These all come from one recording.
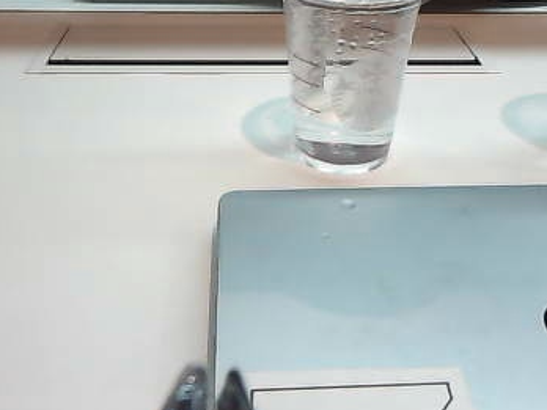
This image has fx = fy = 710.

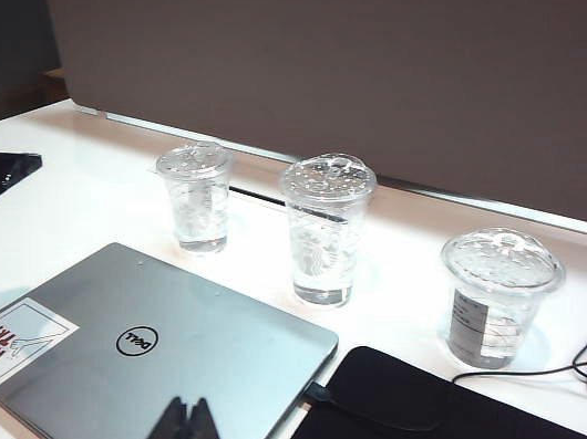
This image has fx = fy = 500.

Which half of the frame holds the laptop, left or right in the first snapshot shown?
Right.
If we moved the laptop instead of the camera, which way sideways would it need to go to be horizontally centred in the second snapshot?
Right.
